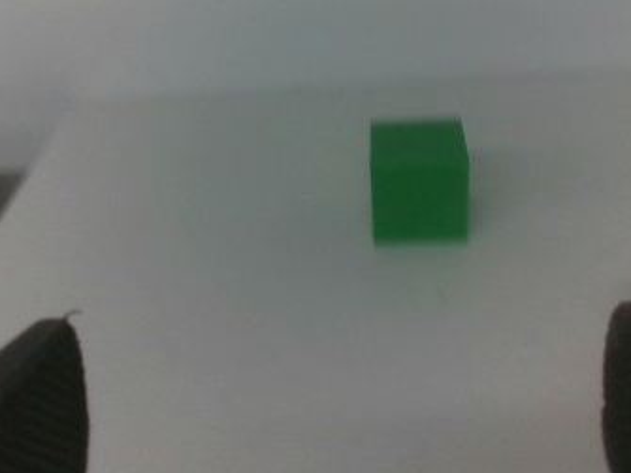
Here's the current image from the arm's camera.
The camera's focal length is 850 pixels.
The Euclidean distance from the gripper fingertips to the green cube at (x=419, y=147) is 34 centimeters.
